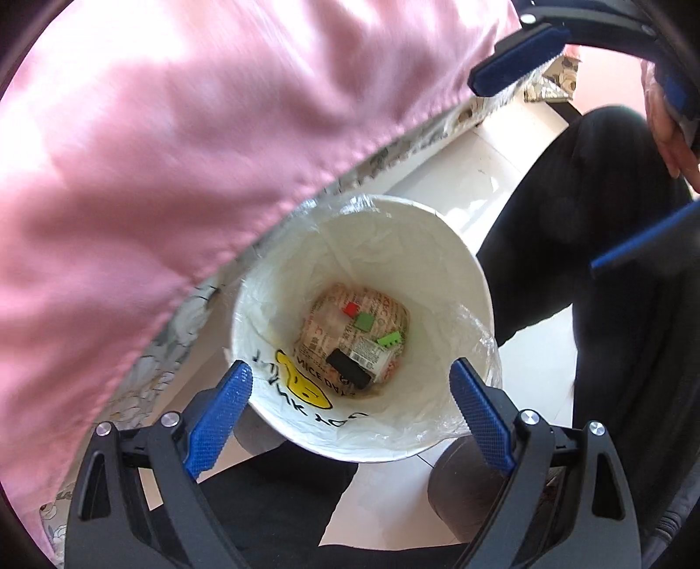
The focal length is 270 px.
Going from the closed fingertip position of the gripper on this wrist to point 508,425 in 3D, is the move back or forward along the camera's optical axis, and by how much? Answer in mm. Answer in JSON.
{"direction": "back", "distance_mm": 65}

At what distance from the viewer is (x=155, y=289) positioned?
91 millimetres

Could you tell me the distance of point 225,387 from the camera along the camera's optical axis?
8.9cm

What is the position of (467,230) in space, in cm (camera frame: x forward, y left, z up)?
(58.7, -27.2, 14.3)

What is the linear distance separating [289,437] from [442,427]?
132mm

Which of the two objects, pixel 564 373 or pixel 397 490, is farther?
pixel 564 373

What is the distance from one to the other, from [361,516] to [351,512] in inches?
1.00

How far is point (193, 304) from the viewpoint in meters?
0.179

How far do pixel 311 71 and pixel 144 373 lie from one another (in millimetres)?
200

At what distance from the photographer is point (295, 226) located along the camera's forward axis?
228 millimetres

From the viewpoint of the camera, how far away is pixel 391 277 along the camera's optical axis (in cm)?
41.6

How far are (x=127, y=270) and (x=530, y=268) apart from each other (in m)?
0.316

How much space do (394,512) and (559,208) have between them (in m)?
0.615

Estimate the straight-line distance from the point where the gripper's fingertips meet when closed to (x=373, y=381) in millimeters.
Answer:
352

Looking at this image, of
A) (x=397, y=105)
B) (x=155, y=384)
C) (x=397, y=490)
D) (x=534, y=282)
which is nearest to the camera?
(x=397, y=105)

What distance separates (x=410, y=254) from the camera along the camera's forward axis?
33.1 centimetres

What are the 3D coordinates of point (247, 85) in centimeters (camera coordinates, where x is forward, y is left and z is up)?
(6.4, 3.5, 6.8)

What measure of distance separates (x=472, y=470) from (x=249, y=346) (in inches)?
15.48

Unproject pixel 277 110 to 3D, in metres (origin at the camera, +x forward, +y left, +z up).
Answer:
(0.081, 0.028, 0.068)

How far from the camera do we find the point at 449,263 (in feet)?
0.887

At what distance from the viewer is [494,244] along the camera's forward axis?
0.292 meters

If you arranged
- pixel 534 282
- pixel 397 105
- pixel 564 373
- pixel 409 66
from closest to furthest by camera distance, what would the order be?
pixel 409 66, pixel 397 105, pixel 534 282, pixel 564 373

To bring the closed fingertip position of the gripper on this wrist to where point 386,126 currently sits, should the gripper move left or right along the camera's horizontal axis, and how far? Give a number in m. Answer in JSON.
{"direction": "right", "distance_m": 0.021}

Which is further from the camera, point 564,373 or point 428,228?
point 564,373

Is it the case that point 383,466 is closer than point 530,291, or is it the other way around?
point 530,291

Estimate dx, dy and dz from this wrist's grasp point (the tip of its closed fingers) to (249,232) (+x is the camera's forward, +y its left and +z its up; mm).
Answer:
(-11, 49, 63)

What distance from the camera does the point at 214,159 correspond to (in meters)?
0.076
